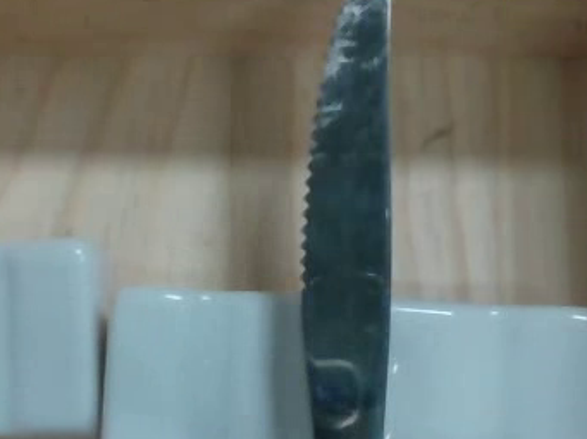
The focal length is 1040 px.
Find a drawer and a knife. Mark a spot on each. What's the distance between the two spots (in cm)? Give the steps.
Drawer: at (140, 100), depth ≈ 26.7 cm
Knife: at (348, 274), depth ≈ 18.4 cm
Gap across the image ≈ 6.5 cm
Depth gap = 26.7 - 18.4 = 8.3 cm
Total distance = √(gap across the image² + depth gap²) = √(6.5² + 8.3²) = 10.5 cm
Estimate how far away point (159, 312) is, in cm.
23.0
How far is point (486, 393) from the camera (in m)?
0.224
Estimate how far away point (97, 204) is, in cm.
26.1
